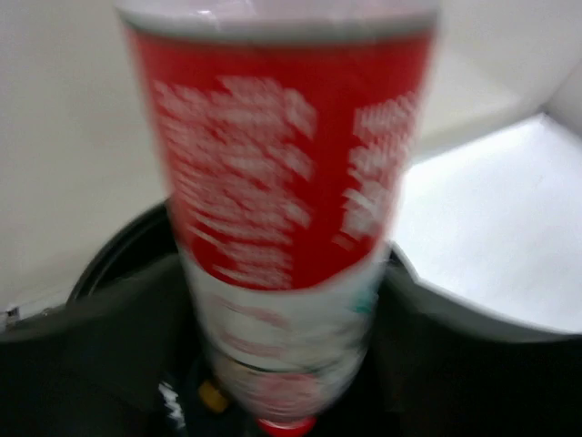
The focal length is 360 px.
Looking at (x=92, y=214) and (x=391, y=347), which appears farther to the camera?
(x=92, y=214)

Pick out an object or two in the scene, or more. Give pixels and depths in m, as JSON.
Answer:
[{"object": "bin", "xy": [473, 314], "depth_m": 0.085}, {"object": "bottle", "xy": [283, 182], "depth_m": 0.073}]

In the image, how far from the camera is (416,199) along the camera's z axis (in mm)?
656

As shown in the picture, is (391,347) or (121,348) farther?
(391,347)

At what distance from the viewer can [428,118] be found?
652mm

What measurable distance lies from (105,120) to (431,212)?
529 millimetres

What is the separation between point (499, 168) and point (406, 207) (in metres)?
0.245

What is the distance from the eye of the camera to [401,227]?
616 millimetres

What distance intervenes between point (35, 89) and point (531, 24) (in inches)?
28.10

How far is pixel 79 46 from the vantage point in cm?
29.8

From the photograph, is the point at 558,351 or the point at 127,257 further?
the point at 127,257

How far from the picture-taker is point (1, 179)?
0.351m

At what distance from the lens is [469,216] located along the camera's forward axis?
25.25 inches

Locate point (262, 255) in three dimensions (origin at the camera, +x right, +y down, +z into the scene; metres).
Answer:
(-0.007, 0.007, 0.084)

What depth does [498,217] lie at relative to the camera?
64.6cm

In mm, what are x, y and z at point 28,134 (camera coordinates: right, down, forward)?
(-249, -84, 331)

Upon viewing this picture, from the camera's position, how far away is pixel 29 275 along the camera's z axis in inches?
18.21
